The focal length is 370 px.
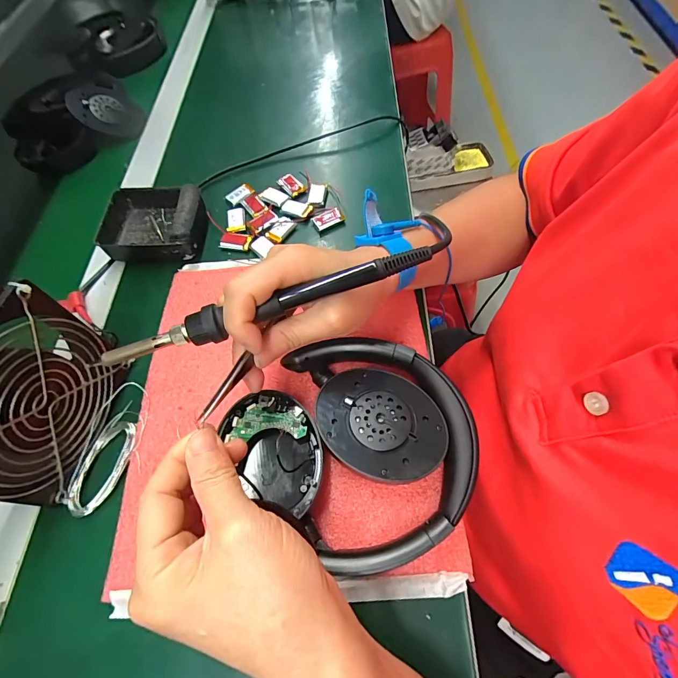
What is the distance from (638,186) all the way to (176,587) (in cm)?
29.4

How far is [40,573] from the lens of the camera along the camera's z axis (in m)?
0.25

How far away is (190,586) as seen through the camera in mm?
148

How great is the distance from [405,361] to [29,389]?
0.816 ft

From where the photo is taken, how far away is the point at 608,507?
176 millimetres

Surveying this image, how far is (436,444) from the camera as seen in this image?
0.804ft

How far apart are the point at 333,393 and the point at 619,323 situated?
0.560 ft

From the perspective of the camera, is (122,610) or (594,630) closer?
(594,630)

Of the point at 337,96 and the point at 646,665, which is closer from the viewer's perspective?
the point at 646,665

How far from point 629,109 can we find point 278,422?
301 millimetres

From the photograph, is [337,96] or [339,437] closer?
[339,437]

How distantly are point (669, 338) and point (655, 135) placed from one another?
12.3cm

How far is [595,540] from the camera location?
0.585ft

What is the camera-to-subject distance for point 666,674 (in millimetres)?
151

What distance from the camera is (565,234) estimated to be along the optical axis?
25.4cm

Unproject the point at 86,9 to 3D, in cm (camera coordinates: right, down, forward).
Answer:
(-75.5, -98.6, 112.0)

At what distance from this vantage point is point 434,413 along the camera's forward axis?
10.08 inches

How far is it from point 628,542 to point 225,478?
0.18 m

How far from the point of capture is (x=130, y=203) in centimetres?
40.6

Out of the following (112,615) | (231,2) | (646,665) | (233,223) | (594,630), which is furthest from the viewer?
(231,2)

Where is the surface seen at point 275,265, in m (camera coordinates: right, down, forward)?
(-0.036, -0.042, 0.214)

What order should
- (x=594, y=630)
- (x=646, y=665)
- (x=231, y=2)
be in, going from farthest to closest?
(x=231, y=2) > (x=594, y=630) > (x=646, y=665)

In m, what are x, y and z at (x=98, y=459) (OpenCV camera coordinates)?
(-0.182, 0.091, 0.283)
